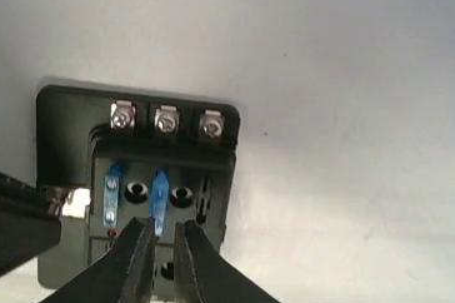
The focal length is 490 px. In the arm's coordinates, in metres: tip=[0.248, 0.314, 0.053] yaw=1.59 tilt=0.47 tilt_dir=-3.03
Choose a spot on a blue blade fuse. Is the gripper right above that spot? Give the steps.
Blue blade fuse: pixel (160, 193)
Spot straight below the gripper: (157, 205)
Offset right in the image ~ 0.001 m
Offset up in the image ~ 0.004 m
Image right, in the arm's axes = (cos(yaw), sin(yaw)) = (cos(1.59), sin(1.59)) = (-0.019, 1.000)
Image up, in the arm's axes = (-sin(yaw), cos(yaw)) = (-1.000, -0.019)
Move = offset right * image right + offset up * image up = 0.001 * (-0.019, 1.000) + 0.004 * (-1.000, -0.019) = (-0.004, 0.001) m
New position = tip + move = (0.248, 0.314) + (-0.004, 0.001) = (0.244, 0.315) m
Length of the move = sqrt((-0.004)**2 + 0.001**2) = 0.004 m
Lined up (within 0.02 m)? 0.004 < 0.02, so yes
